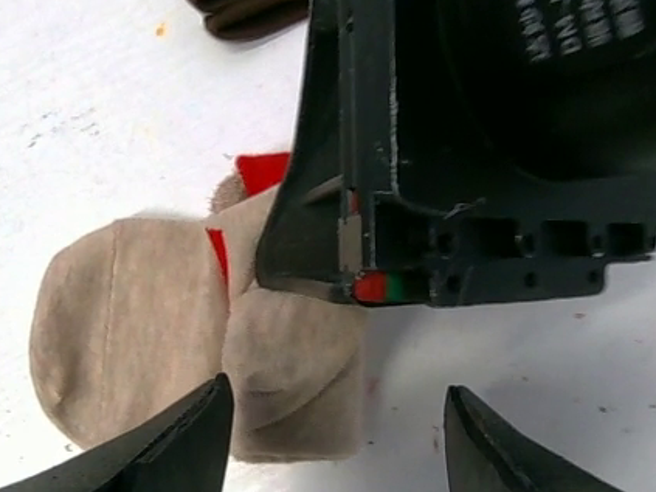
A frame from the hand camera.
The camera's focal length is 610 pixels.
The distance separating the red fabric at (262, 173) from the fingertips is 4 inches.
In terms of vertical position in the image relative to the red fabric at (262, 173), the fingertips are further down.
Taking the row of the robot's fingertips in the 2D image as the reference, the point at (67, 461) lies below it.
